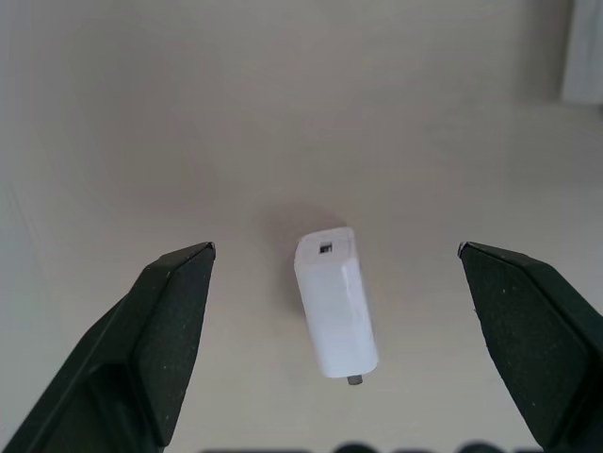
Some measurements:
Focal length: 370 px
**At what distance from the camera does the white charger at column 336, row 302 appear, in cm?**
13.1 cm

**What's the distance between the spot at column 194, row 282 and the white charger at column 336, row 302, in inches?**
2.3 in

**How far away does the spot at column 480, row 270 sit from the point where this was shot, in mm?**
92 mm

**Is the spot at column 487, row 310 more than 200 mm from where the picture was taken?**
Nope

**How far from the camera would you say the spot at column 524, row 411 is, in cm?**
7.4 cm

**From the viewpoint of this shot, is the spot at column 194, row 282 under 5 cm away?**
Nope

